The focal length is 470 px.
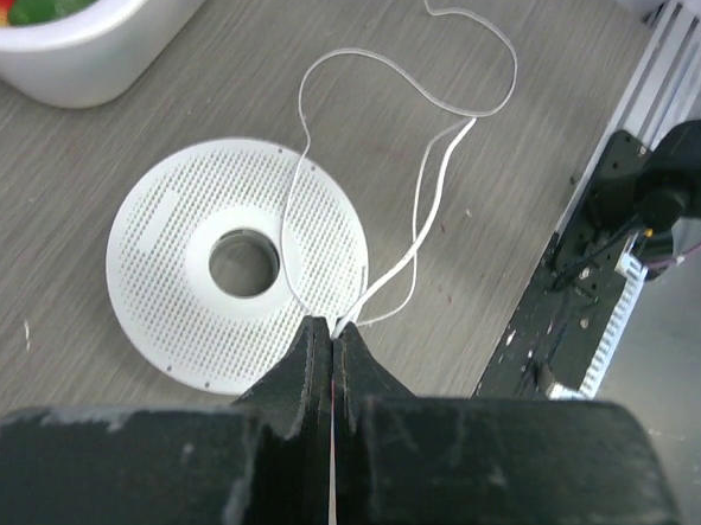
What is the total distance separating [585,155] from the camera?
0.542 metres

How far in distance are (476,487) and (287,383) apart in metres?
0.063

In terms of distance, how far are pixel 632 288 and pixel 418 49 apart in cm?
36.1

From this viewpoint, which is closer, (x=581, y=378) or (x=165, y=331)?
(x=165, y=331)

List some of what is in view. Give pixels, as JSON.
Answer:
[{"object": "cable", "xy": [434, 202]}]

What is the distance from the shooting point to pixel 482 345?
47.7 cm

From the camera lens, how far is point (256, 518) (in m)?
0.039

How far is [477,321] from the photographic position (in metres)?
0.479

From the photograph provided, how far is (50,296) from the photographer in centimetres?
37.8

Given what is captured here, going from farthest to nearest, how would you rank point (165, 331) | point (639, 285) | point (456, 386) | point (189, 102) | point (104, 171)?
point (639, 285) > point (456, 386) > point (189, 102) > point (104, 171) > point (165, 331)

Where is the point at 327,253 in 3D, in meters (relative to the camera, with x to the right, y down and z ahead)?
(-0.018, -0.008, 0.376)

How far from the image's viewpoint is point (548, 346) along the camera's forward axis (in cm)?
49.6

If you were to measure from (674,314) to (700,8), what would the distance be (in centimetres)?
39.5

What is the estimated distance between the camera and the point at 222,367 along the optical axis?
34.4 centimetres

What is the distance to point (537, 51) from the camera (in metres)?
0.542

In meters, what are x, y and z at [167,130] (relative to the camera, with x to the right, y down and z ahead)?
(-0.166, -0.119, 0.419)

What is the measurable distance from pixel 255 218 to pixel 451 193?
22.1cm

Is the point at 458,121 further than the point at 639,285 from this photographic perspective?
No
